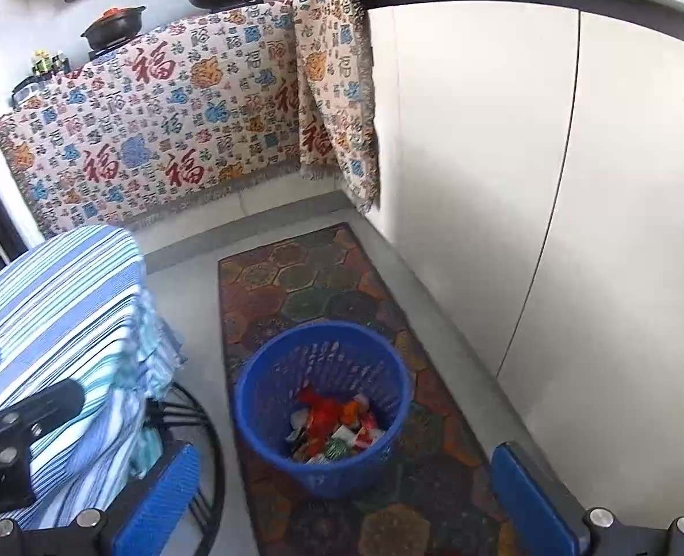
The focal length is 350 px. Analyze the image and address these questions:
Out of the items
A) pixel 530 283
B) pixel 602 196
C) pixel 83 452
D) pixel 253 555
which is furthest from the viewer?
pixel 253 555

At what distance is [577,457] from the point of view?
0.397 m

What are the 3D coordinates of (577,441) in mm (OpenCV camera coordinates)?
(355, 226, 397)

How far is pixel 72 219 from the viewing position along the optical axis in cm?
90.5

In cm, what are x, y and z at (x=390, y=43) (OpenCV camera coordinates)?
(9.4, -48.0, 59.6)

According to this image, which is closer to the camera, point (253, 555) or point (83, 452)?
point (83, 452)

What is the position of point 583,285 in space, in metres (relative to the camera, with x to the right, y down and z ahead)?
(0.293, -0.003, 0.358)

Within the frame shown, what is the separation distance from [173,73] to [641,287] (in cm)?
111.3

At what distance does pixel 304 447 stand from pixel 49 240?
2.256ft

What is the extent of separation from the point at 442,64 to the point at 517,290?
14.99 inches

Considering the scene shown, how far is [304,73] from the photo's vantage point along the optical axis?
891 millimetres

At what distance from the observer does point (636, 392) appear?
28.9cm

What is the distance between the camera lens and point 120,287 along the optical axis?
1.234 ft

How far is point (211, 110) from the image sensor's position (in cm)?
91.3

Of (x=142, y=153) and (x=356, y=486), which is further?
(x=142, y=153)

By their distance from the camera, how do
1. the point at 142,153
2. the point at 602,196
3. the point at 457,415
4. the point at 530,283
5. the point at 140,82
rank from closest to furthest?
the point at 602,196, the point at 530,283, the point at 457,415, the point at 140,82, the point at 142,153

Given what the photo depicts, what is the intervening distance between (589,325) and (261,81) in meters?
1.007

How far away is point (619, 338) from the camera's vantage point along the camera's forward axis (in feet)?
1.019

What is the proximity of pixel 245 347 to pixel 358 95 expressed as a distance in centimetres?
68.5

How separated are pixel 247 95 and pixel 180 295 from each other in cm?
66.4

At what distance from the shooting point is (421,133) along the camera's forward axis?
0.621 m

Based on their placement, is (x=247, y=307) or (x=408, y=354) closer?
(x=408, y=354)

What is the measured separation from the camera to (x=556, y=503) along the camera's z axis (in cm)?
6.0
